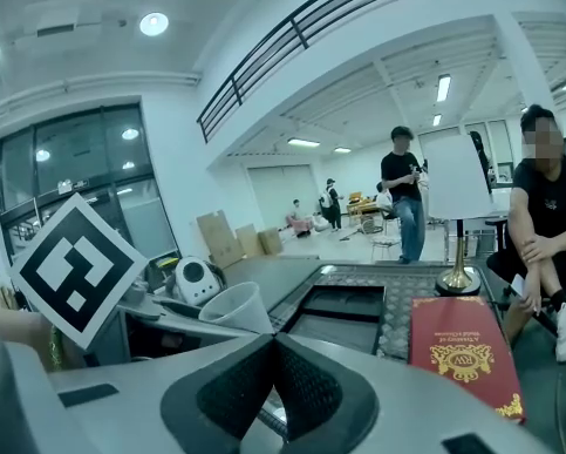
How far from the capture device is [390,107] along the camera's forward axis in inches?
126.22

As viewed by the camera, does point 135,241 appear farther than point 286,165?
No

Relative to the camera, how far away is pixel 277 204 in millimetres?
5354

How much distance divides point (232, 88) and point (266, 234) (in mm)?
3345

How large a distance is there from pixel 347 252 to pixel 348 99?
284.3 centimetres

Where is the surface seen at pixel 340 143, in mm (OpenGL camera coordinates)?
(1814, 2649, -5348)

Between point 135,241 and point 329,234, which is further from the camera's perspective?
point 329,234

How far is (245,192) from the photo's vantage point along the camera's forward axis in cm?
467.5

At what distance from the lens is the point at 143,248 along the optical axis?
3087mm

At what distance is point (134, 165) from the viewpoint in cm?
311.5

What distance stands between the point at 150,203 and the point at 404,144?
4.508 m

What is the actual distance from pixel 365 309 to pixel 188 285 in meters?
1.346

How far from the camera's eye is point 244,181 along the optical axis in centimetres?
468.5

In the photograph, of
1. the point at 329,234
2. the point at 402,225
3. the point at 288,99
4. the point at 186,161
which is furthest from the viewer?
the point at 329,234

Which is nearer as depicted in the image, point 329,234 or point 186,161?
point 186,161

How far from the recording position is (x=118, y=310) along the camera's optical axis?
0.070 metres

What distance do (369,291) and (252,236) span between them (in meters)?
4.263

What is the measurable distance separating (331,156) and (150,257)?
20.376 ft

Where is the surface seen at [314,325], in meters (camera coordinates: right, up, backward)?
(0.084, -0.250, -0.409)

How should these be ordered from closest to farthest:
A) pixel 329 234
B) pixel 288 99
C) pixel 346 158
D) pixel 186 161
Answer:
1. pixel 288 99
2. pixel 186 161
3. pixel 329 234
4. pixel 346 158

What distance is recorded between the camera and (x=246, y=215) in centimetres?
462.5

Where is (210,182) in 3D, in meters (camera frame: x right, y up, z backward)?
(-1.715, 1.090, -4.028)

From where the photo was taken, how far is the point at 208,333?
0.344 ft
